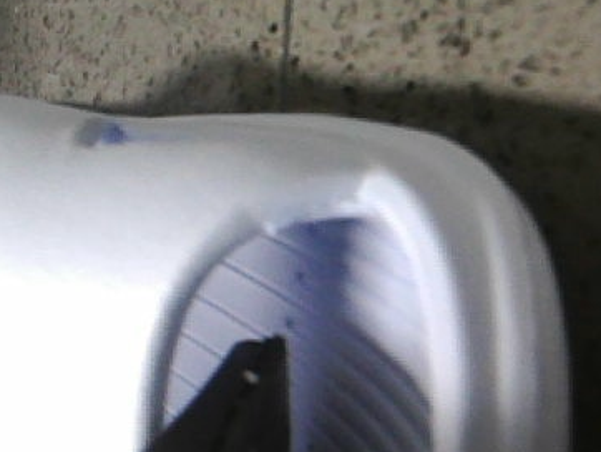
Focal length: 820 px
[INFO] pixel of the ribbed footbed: (367, 376)
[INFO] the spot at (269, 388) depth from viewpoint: 0.100 m.
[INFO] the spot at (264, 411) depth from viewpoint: 0.098 m.
